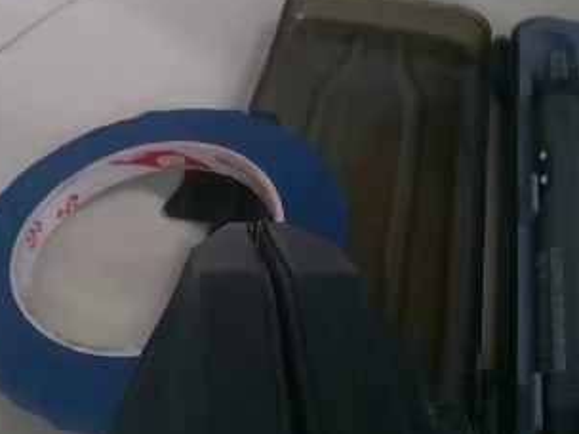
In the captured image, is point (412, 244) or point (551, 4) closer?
point (412, 244)

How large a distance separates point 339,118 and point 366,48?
0.120ft

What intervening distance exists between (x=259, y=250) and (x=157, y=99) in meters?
0.196

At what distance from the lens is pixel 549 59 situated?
0.889 ft

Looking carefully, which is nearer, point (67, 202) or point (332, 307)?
point (332, 307)

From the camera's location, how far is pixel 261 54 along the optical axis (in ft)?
0.937

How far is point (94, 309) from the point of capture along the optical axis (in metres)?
0.211

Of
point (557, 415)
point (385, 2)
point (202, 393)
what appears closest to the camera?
point (202, 393)

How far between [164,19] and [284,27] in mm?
50

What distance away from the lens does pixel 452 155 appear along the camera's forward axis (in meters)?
0.251

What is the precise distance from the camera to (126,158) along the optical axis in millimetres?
229

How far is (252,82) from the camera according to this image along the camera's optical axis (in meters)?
0.275

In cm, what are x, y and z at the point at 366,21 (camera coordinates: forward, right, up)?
(28.4, 2.8, 7.3)

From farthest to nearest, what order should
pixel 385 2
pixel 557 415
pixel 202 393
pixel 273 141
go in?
1. pixel 385 2
2. pixel 273 141
3. pixel 557 415
4. pixel 202 393

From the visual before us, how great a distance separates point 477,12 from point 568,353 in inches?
5.65

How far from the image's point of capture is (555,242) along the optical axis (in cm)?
21.9

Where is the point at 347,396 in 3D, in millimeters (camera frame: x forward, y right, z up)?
(62, 4, -15)

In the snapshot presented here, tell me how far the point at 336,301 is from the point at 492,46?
23.6cm

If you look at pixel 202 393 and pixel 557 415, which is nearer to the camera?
pixel 202 393

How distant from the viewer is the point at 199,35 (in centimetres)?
28.9

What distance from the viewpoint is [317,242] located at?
0.266 ft

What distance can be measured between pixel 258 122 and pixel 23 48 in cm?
10.9

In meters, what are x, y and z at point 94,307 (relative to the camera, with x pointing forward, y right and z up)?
(0.212, -0.056, -0.026)
